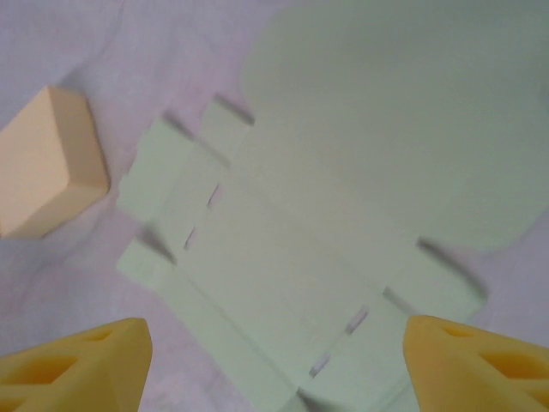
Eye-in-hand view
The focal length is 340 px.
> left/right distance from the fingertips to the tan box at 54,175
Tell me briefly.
About 0.206m to the left.
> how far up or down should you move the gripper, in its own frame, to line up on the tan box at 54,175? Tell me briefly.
It's 0.040m down in the gripper's frame.
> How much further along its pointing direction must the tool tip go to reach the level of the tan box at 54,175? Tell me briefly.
Estimated 0.226m.
